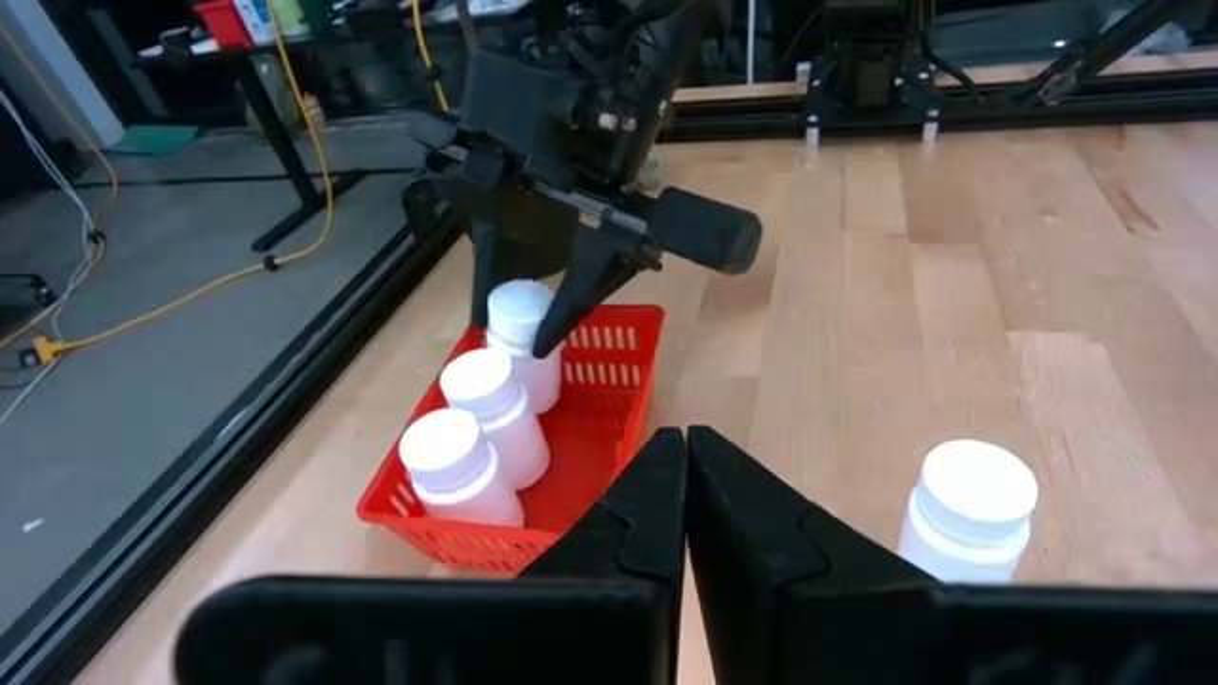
If the white cap at x=446, y=453 and the bottle at x=965, y=531 were packed into a tray keeping their left-to-right order from the photo, which end would the white cap at x=446, y=453 go in, right or left?
left
If this image were projected onto a thin translucent screen, which side of the bottle at x=965, y=531 would the white cap at x=446, y=453 seem to be on, left or right, to someone standing behind the screen?
right
